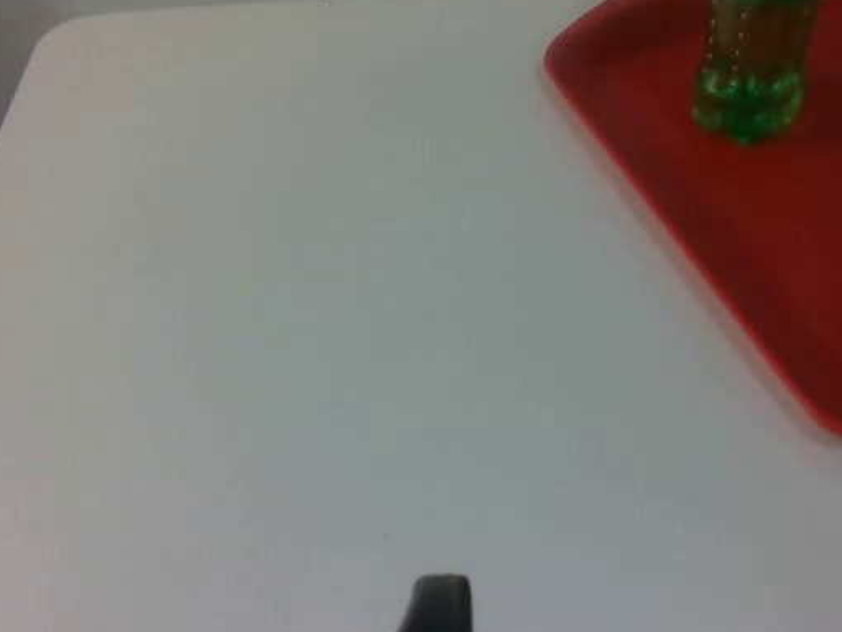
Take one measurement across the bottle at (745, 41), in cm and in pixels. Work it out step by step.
Physical span ≈ 5.3 cm
Edge pixels: (707, 36), (805, 51)
Span in pixels = √((805 - 707)² + (51 - 36)²) = 99 px
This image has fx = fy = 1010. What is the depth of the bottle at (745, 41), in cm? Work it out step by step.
Depth = focal length · physical span / span in pixels = 1010 · 5.3 / 99 = 54.1 cm
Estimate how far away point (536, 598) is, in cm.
42.3
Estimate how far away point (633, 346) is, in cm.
50.7
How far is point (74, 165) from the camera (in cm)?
63.8
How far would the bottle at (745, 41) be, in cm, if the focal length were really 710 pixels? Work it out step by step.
Depth = focal length · physical span / span in pixels = 710 · 5.3 / 99 = 38.0 cm
